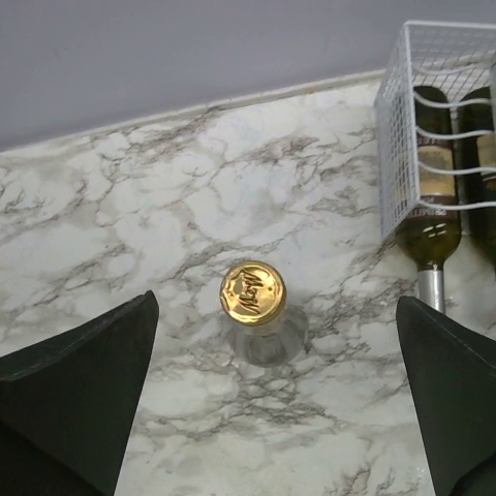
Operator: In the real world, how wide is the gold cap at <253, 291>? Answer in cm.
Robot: approx. 2.7 cm
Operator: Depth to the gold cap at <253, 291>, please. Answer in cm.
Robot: approx. 17.1 cm
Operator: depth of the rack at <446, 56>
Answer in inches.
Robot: approx. 18.0 in
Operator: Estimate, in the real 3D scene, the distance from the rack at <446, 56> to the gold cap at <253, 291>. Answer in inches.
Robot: approx. 16.5 in
